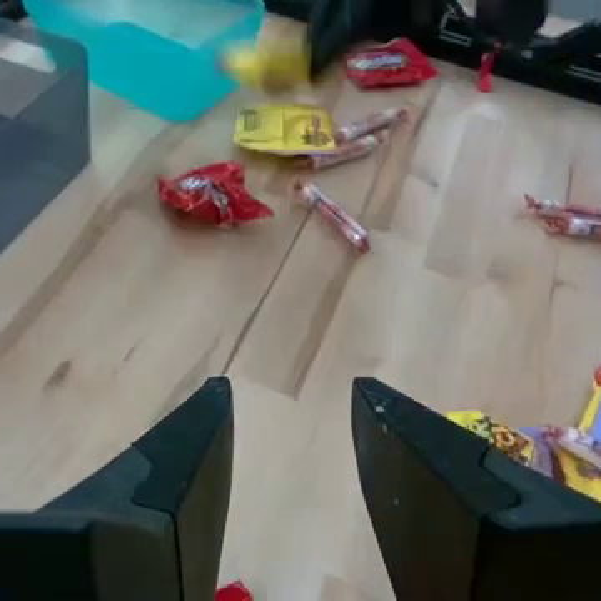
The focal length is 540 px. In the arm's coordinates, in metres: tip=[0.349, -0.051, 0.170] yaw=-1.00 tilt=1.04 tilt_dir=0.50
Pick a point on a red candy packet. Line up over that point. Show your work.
Red candy packet: pixel (209, 194)
Spot straight below the gripper: (222, 592)
Gap right in the picture ≈ -0.018 m
Gap up in the picture ≈ 0.239 m
Picture right, in the arm's axes = (cos(yaw), sin(yaw)) = (cos(-1.00), sin(-1.00)) = (0.540, -0.841)
Picture up, in the arm's axes = (-sin(yaw), cos(yaw)) = (0.841, 0.540)
Move = gap right × picture right + gap up × picture up = -0.018 × (0.540, -0.841) + 0.239 × (0.841, 0.540) = (0.191, 0.144) m
Goal = tip + move = (0.349, -0.051) + (0.191, 0.144) = (0.540, 0.093) m
Distance to move = √(0.191² + 0.144²) = 0.239 m
Lined up to begin with (within 0.02 m)? 0.239 ≥ 0.02, so no
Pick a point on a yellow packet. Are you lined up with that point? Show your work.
Yellow packet: pixel (286, 131)
Spot straight below the gripper: (222, 592)
Gap right in the picture ≈ 0.041 m
Gap up in the picture ≈ 0.336 m
Picture right, in the arm's axes = (cos(yaw), sin(yaw)) = (cos(-1.00), sin(-1.00)) = (0.540, -0.841)
Picture up, in the arm's axes = (-sin(yaw), cos(yaw)) = (0.841, 0.540)
Move = gap right × picture right + gap up × picture up = 0.041 × (0.540, -0.841) + 0.336 × (0.841, 0.540) = (0.305, 0.147) m
Goal = tip + move = (0.349, -0.051) + (0.305, 0.147) = (0.654, 0.096) m
Distance to move = √(0.305² + 0.147²) = 0.339 m
Lined up (within 0.02 m)? 0.339 ≥ 0.02, so no
